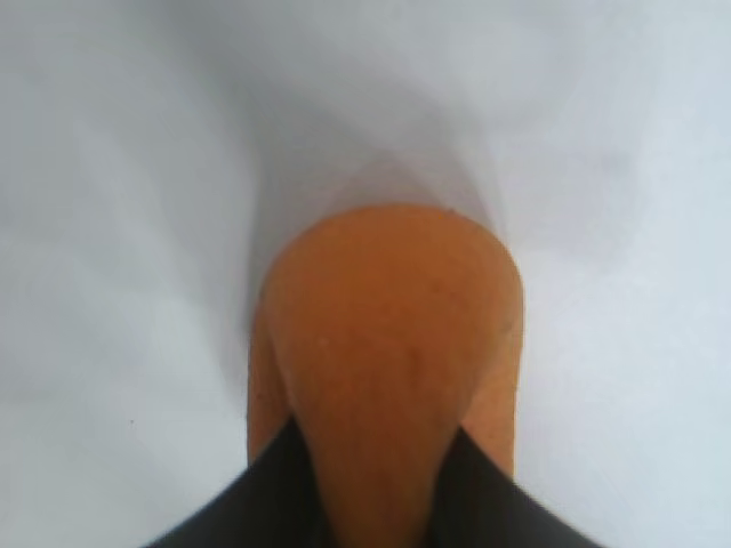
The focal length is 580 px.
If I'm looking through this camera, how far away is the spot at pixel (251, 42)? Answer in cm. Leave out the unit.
12

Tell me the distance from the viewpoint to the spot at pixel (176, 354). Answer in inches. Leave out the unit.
6

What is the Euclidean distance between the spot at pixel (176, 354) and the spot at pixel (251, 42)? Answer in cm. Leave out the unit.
8

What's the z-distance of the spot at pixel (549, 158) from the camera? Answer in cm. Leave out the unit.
12

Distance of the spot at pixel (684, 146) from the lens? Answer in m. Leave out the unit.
0.12

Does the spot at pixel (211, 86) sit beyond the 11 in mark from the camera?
No.

